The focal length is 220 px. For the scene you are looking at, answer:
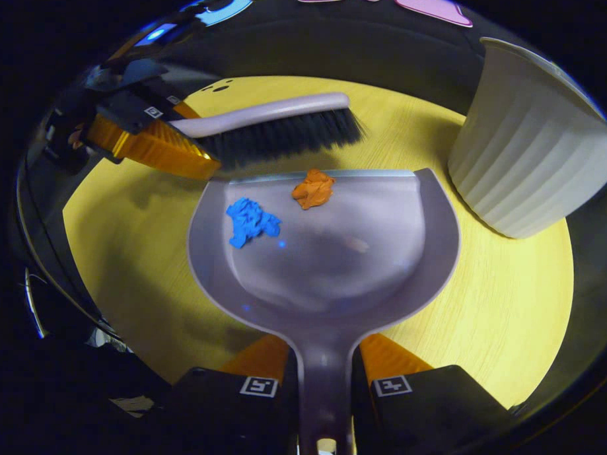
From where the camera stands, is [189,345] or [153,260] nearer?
[189,345]

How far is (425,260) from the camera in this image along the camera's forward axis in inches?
5.30

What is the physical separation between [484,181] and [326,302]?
17.1 cm

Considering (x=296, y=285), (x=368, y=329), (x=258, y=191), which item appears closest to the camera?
(x=368, y=329)

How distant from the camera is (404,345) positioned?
112mm

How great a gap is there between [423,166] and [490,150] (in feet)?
0.290

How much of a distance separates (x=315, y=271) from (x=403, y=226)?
0.081m

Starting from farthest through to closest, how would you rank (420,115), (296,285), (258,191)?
(420,115)
(258,191)
(296,285)

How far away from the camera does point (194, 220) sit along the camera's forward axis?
15.0 cm

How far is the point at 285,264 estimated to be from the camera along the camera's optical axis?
0.518 ft

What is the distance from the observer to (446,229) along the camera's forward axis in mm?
127

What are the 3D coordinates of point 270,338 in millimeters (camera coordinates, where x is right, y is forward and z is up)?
(-21, 111, -76)

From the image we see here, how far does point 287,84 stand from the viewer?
0.343 m

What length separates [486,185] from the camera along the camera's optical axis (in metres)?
0.124

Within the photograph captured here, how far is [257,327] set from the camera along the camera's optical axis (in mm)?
109

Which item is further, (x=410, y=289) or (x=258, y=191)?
(x=258, y=191)

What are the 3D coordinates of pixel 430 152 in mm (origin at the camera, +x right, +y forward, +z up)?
(147, 203, 103)

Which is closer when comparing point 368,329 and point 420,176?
point 368,329

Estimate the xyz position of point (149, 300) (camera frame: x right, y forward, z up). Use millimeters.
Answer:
(-142, 143, -73)

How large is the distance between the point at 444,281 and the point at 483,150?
0.125m

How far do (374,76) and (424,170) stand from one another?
0.347 m

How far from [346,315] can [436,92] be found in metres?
0.480

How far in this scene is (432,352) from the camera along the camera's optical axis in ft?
0.342
